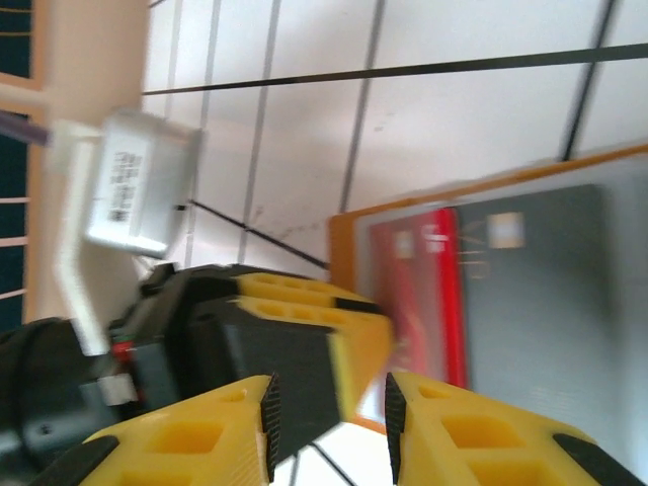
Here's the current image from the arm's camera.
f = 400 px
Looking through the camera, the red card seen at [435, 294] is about 150mm away.
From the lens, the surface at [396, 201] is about 180mm away.
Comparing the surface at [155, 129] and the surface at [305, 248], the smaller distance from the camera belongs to the surface at [155, 129].
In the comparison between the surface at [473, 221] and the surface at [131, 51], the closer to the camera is the surface at [473, 221].
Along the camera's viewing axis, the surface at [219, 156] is 324mm out.
